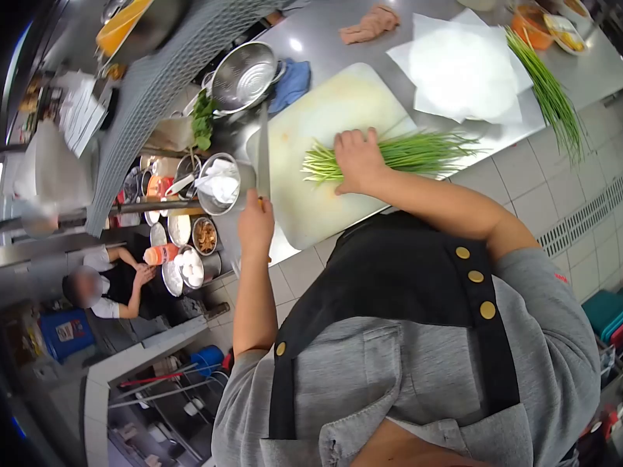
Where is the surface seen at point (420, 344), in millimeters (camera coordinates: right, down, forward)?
(87, 91, 165)

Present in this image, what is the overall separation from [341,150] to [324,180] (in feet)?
0.297

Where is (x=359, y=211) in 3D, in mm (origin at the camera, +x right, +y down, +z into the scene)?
(105, -48, 516)

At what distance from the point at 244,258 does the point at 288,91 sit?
428 mm

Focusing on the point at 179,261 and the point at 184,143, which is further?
the point at 179,261

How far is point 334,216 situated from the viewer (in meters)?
0.530

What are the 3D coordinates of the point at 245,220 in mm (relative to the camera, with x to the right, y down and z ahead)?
(-131, -25, 461)

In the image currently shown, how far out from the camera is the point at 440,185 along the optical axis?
32.9 cm

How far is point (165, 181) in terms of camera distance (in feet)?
2.123

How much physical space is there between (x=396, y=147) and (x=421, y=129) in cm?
7.9

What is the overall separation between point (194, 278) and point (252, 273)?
1.480ft

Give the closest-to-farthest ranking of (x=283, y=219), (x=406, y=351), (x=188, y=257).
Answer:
(x=406, y=351) < (x=283, y=219) < (x=188, y=257)

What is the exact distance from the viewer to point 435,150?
16.78 inches

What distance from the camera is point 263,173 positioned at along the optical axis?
52.3cm

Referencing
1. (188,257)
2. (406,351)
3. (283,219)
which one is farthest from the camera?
(188,257)

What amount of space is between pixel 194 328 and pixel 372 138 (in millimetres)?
1917

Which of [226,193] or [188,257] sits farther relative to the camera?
[188,257]

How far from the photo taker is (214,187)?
0.611 metres

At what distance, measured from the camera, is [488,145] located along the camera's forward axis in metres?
0.401

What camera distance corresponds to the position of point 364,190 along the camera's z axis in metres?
0.412

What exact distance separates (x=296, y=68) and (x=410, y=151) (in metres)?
0.375

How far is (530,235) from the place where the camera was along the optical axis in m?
0.213

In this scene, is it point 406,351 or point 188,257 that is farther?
point 188,257
